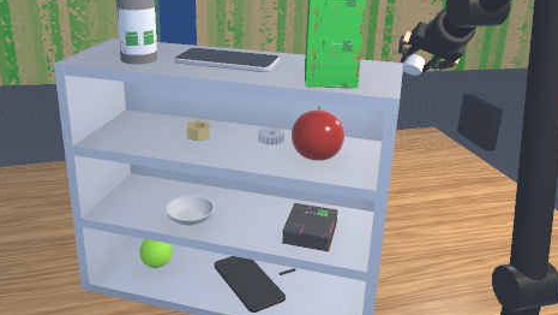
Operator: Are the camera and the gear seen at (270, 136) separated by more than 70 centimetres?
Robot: yes
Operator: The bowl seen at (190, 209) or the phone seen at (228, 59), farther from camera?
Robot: bowl
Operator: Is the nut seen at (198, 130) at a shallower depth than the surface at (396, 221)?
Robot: yes
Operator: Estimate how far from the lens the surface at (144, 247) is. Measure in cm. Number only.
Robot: 102.5
